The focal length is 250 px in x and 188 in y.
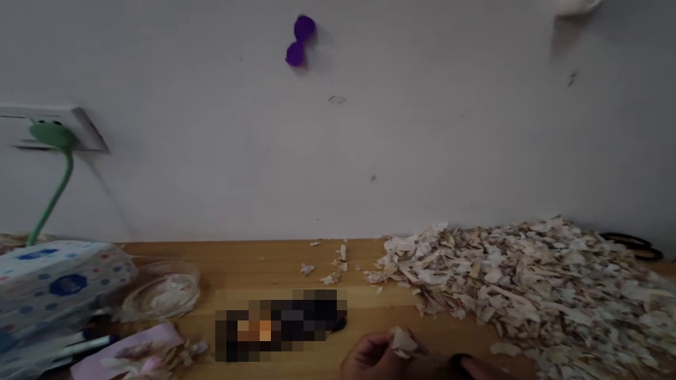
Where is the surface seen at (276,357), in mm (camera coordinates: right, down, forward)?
(-82, 296, 296)

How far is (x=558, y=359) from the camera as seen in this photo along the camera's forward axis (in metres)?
0.272

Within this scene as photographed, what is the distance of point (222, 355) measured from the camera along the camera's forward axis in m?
0.291

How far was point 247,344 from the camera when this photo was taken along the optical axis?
29.6cm

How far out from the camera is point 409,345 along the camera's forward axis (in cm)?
23.6

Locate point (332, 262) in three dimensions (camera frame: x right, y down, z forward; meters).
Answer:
(-0.010, 0.185, 0.455)

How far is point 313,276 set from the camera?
0.423 m

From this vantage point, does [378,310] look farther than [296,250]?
No

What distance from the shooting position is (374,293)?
0.384 meters

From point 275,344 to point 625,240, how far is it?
0.814 m

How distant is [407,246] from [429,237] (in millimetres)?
54

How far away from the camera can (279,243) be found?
1.698 feet

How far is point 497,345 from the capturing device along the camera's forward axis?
0.292m

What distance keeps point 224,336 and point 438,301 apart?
31.6 cm

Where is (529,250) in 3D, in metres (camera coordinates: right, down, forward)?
(0.354, 0.149, 0.424)

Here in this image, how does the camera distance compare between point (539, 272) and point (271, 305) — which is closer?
point (271, 305)

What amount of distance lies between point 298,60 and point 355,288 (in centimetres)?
42.7

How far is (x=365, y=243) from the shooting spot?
0.521 m

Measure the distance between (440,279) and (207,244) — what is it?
0.458m

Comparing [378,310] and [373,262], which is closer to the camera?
[378,310]

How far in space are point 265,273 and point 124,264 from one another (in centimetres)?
20.2
